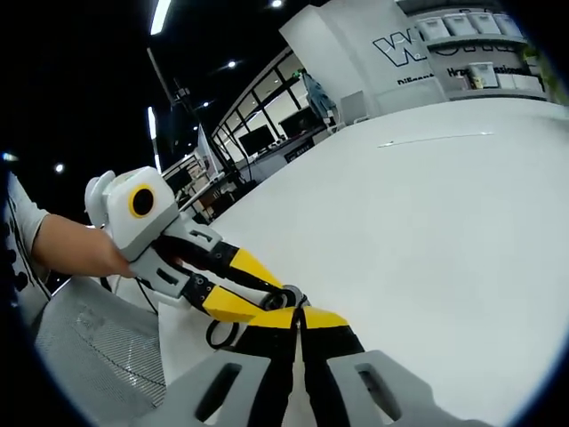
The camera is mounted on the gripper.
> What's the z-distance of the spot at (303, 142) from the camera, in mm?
The depth is 2206 millimeters.
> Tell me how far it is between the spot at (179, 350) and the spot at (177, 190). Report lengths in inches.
Around 143.6 inches.
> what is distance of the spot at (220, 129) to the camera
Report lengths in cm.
Somewhere near 446.6 centimeters.
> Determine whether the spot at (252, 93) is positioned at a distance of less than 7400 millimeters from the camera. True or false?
true
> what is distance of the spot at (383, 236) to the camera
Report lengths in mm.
Depth: 165 millimeters.
